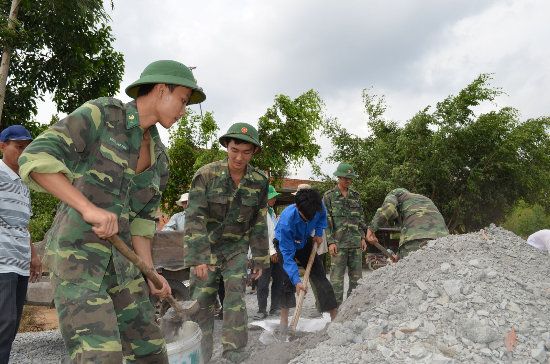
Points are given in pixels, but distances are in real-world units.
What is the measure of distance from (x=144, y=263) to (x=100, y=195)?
1.38ft

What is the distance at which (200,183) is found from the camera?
12.4 feet

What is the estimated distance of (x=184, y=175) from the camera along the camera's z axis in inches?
482

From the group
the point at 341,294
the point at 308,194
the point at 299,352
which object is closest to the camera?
the point at 299,352

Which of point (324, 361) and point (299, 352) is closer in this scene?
point (324, 361)

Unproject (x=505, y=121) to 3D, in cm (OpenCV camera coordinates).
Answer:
(804, -212, 1380)

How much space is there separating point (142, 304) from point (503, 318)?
266 centimetres

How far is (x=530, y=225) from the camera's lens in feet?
99.7

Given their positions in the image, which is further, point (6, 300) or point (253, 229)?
point (253, 229)

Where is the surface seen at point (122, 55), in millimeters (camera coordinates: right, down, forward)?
(-3663, -3036, 9469)

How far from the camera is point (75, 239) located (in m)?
1.85

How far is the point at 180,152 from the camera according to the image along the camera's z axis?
12.4 meters

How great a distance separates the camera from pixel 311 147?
12.4 m

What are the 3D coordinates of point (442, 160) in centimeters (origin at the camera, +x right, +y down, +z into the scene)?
(583, -73, 1372)

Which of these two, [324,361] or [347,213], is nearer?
[324,361]

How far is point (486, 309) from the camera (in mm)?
3105

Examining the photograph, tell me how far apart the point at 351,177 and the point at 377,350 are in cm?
378

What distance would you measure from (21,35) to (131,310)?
754cm

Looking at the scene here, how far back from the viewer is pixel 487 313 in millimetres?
3020

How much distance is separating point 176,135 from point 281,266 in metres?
8.04

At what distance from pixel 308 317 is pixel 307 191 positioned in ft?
7.83

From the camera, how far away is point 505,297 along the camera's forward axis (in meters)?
3.28

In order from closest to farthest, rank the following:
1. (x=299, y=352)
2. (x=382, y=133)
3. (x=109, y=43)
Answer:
(x=299, y=352) < (x=109, y=43) < (x=382, y=133)
